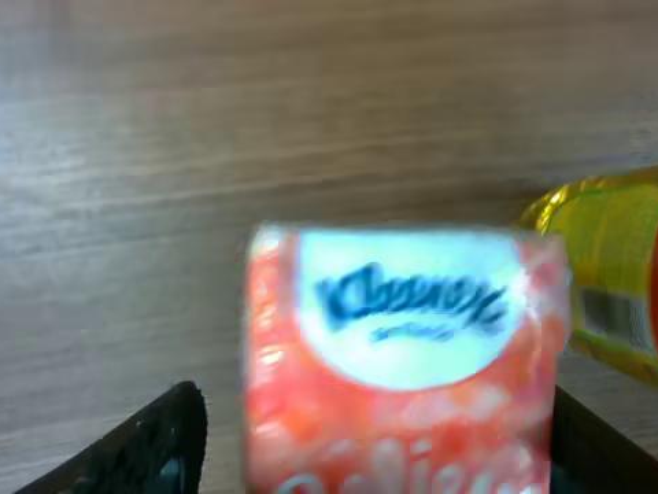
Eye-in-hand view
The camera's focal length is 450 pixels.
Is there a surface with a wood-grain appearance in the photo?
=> Yes, there is.
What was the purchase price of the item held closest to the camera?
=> The photo cannot show its price.
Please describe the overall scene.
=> A Kleenex pack with a red-orange pattern and a pale label area is in the foreground, with dark gripper fingers visible on either side of it. Behind it is a brownish-grey surface with a wood-grain look. A shiny yellow and gold package with some red on it is partly visible at the right edge.
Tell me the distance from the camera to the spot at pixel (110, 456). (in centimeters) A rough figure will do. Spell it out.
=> six centimetres
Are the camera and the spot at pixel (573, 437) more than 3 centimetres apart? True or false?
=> true
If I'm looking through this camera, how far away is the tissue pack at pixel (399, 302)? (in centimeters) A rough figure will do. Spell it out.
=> eight centimetres
